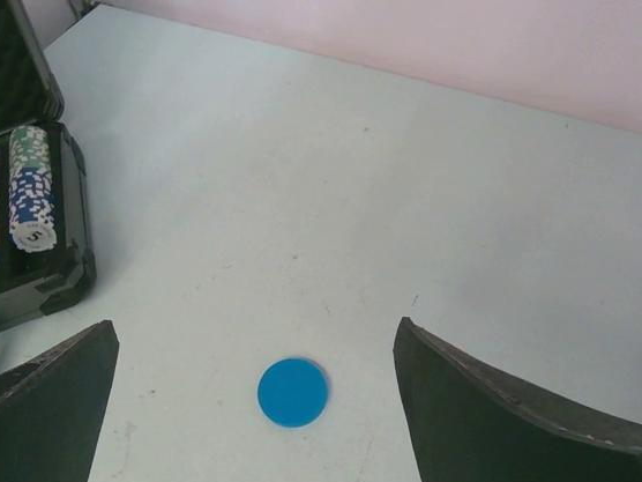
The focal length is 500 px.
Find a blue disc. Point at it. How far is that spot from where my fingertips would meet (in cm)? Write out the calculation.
Where the fingertips would meet: at (252, 334), depth ≈ 14.9 cm
Blue disc: at (292, 387), depth ≈ 36.0 cm
Ahead = object depth - fingertip depth = 36.0 - 14.9 = 21.1 cm
Right of the fingertips ≈ 2.6 cm
Down from the fingertips ≈ 6.3 cm
Total distance = √(ahead² + right² + down²) = √(21.1² + 2.6² + 6.3²) = 22.2 cm
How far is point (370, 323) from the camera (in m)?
0.377
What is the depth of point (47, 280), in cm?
40.0
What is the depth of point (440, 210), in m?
0.419
